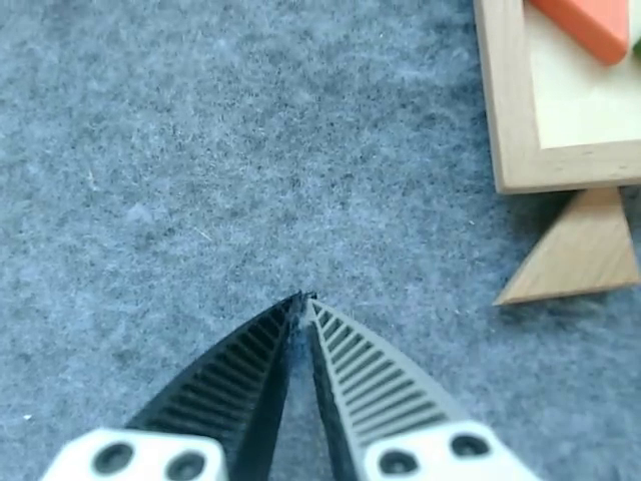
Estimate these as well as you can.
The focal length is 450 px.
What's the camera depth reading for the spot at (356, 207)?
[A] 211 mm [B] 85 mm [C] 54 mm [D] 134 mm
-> [D] 134 mm
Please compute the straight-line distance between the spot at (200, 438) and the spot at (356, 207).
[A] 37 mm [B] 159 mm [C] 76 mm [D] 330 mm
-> [C] 76 mm
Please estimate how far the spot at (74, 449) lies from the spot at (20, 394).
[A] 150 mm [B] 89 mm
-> [B] 89 mm
